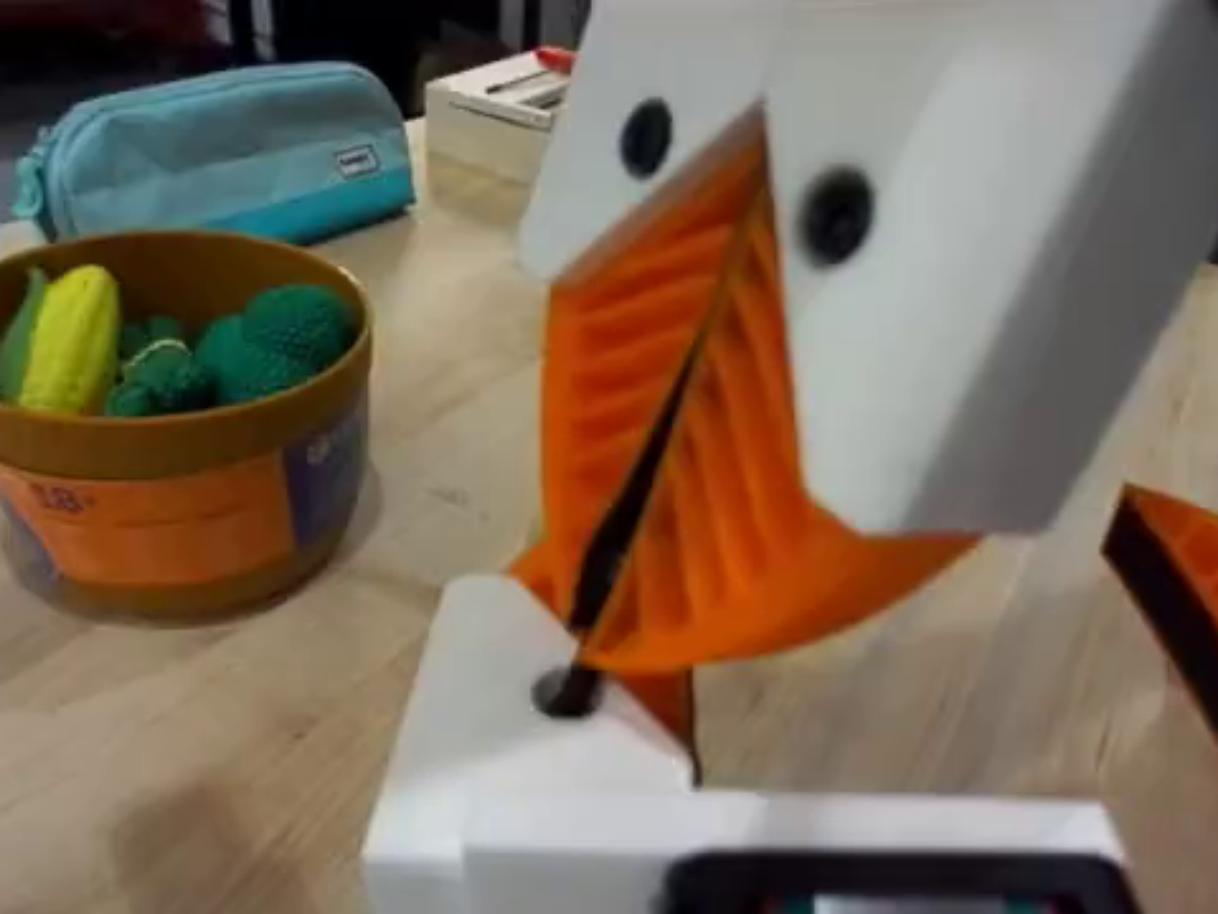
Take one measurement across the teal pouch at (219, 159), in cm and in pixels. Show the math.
Actual span ≈ 22.3 cm
Opposite edges: (16, 175), (406, 145)
Span in the image = √((406 − 16)² + (175 − 145)²) = 391 px
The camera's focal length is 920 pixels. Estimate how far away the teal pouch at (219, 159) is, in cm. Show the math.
Depth = focal length × actual span / span in the image = 920 × 22.3 / 391 = 52.5 cm
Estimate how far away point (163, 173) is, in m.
0.497
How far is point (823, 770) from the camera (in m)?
0.339
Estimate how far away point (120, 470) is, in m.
0.290
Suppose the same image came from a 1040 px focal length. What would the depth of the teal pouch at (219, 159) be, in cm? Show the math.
Depth = focal length × actual span / span in the image = 1040 × 22.3 / 391 = 59.3 cm
